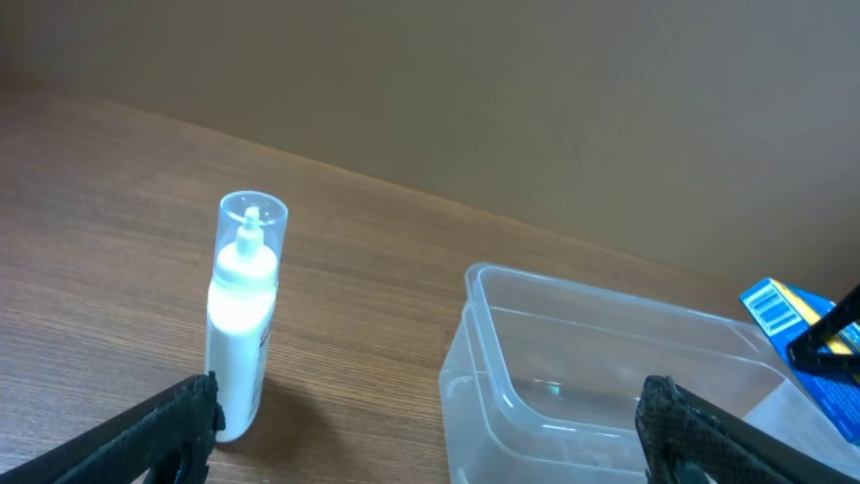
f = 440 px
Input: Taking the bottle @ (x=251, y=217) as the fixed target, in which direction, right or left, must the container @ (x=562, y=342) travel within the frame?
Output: Left.
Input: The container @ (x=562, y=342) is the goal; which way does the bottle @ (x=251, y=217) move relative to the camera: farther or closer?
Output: Farther.
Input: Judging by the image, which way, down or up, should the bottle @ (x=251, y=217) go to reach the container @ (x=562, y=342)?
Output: Down.
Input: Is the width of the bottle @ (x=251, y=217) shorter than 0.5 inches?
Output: No.
